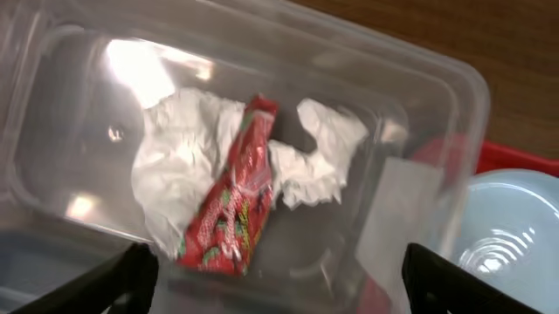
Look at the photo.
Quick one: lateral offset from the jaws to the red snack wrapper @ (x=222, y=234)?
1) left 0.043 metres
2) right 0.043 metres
1
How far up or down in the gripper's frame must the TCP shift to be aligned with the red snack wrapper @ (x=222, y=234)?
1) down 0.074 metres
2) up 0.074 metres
1
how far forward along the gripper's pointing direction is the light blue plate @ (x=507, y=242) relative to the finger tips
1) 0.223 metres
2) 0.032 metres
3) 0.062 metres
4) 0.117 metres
4
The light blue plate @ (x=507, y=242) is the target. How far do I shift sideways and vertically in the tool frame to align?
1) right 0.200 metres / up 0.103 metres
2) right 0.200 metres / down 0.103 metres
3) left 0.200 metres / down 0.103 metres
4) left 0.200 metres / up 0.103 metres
2
